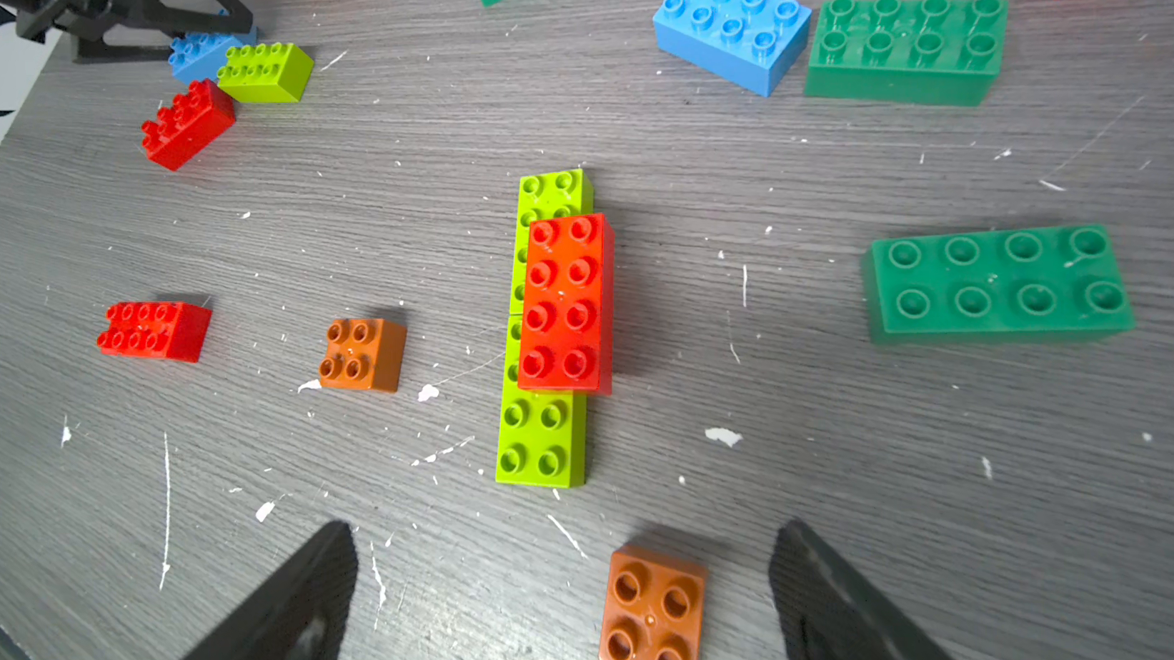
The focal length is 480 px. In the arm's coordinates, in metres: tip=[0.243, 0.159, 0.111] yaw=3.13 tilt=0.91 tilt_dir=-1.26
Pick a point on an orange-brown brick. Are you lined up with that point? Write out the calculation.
Orange-brown brick: pixel (653, 617)
Going straight down, the gripper lands at: (672, 512)
Offset right in the image: about -0.005 m
Offset up in the image: about -0.028 m
Image right, in the arm's axes = (cos(yaw), sin(yaw)) = (cos(3.13), sin(3.13)) = (-1.000, 0.012)
Image up, in the arm's axes = (-sin(yaw), cos(yaw)) = (-0.012, -1.000)
Move = offset right * image right + offset up * image up = -0.005 * (-1.000, 0.012) + (-0.028) * (-0.012, -1.000) = (0.005, 0.028) m
Target = tip + move = (0.243, 0.159) + (0.005, 0.028) = (0.248, 0.187) m
Distance to move = sqrt(0.005^2 + 0.028^2) = 0.028 m
Lined up (within 0.02 m)? 0.028 >= 0.02, so no
